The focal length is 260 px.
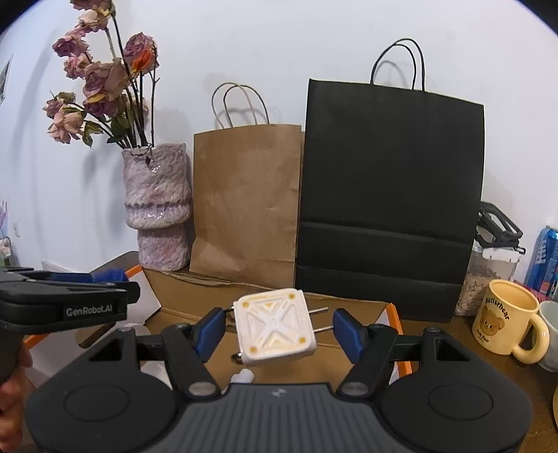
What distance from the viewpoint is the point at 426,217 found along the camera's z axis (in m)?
0.30

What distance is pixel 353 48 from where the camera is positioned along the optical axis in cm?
33.4

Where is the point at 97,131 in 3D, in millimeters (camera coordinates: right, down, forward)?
(-345, -228, 359)

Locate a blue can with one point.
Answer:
(546, 258)

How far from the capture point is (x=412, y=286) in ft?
1.10

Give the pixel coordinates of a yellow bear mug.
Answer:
[506,321]

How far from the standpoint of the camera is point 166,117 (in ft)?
1.53

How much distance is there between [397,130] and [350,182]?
97 millimetres

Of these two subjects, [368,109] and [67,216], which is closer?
[368,109]

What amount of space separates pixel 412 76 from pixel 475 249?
0.31m

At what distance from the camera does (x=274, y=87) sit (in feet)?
1.30

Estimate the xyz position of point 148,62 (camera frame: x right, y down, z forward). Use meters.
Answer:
(-0.162, -0.232, 0.223)

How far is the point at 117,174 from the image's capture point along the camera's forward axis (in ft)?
1.82

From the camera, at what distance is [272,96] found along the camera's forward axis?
0.40 metres

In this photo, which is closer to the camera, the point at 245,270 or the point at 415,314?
the point at 415,314

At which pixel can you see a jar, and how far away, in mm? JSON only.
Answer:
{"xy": [488, 275], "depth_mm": 308}

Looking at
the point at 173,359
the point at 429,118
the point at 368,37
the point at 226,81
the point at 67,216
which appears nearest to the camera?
the point at 173,359

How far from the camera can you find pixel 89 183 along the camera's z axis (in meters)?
0.59

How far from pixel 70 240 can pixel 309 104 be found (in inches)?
35.44

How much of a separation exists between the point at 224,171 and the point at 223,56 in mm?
249
